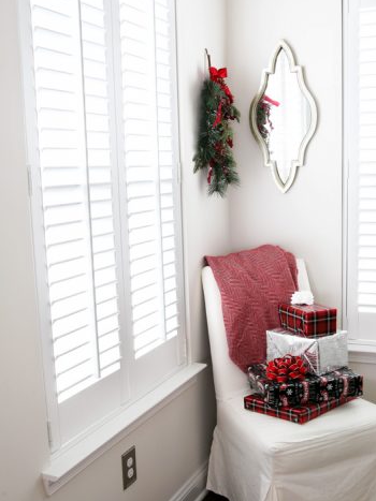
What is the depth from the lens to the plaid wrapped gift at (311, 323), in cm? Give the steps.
Opposite edges: (279, 320), (337, 320)
True span across the line of sight ~ 22.7 cm
Span in pixels = 337 - 279 = 58 px
Focal length ~ 620 px
Distance = focal length * true span / span in pixels = 620 * 22.7 / 58 = 242.7 cm
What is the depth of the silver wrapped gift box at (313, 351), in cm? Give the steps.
Opposite edges: (266, 352), (348, 352)
True span across the line of sight ~ 32.0 cm
Span in pixels = 348 - 266 = 82 px
Distance = focal length * true span / span in pixels = 620 * 32.0 / 82 = 242.0 cm
